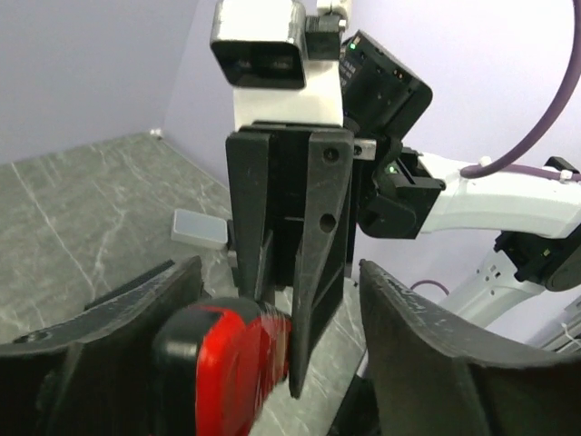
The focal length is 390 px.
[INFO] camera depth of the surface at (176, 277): 5 inches
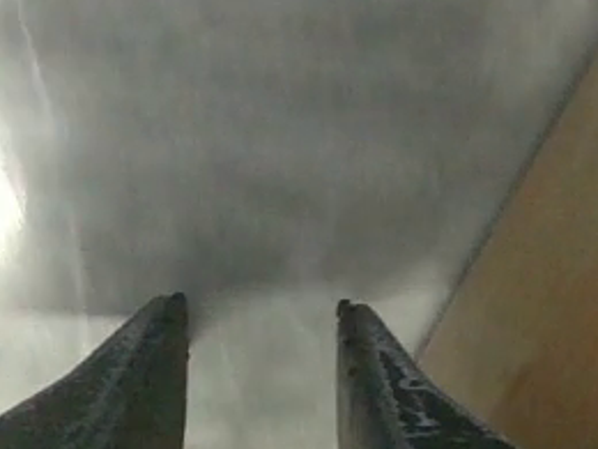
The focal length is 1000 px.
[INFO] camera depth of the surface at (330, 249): 6 inches
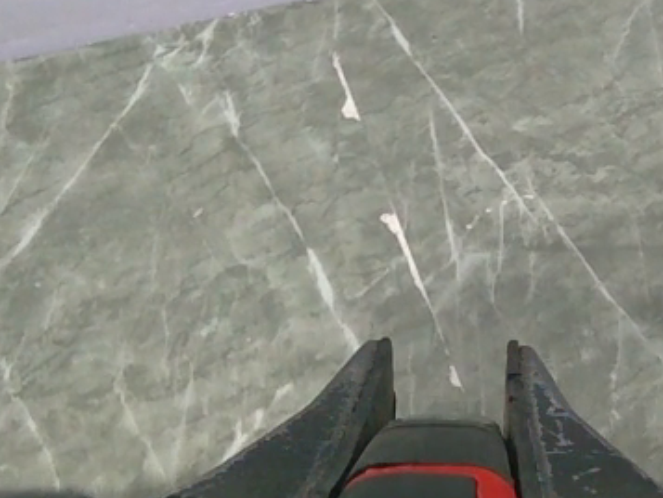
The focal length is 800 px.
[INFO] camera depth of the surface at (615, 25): 17 inches
